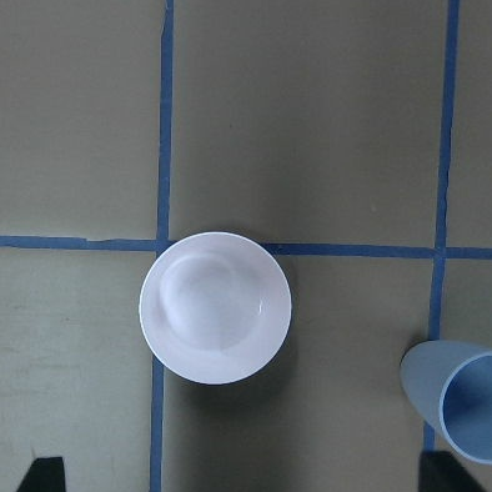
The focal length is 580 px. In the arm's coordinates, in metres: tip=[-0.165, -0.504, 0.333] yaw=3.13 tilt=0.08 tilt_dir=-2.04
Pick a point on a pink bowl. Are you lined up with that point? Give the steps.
Pink bowl: pixel (216, 307)
Where the gripper would land: (195, 311)
Error right in the picture ≈ 0.019 m
Error up in the picture ≈ 0.004 m
Picture right, in the arm's axes = (cos(yaw), sin(yaw)) = (cos(3.13), sin(3.13)) = (-1.000, 0.012)
Picture up, in the arm's axes = (-sin(yaw), cos(yaw)) = (-0.012, -1.000)
Move = error right × picture right + error up × picture up = 0.019 × (-1.000, 0.012) + 0.004 × (-0.012, -1.000) = (-0.019, -0.004) m
Target = tip + move = (-0.165, -0.504) + (-0.019, -0.004) = (-0.184, -0.508) m
Length of the move = √((-0.019)² + (-0.004)²) = 0.019 m
Lined up (within 0.02 m)? 0.019 < 0.02, so yes
